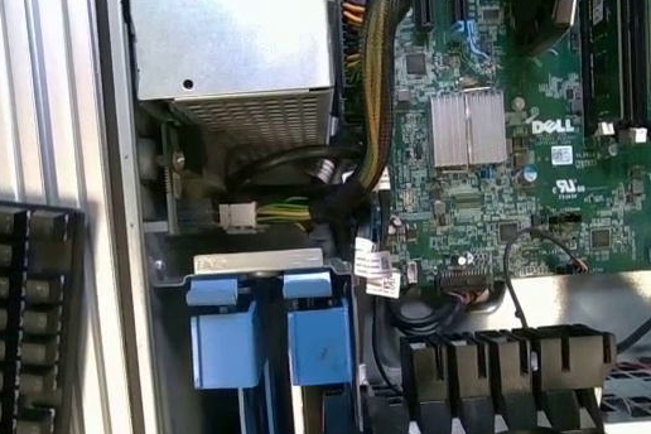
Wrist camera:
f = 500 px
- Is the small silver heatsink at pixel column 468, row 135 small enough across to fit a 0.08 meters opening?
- Yes.
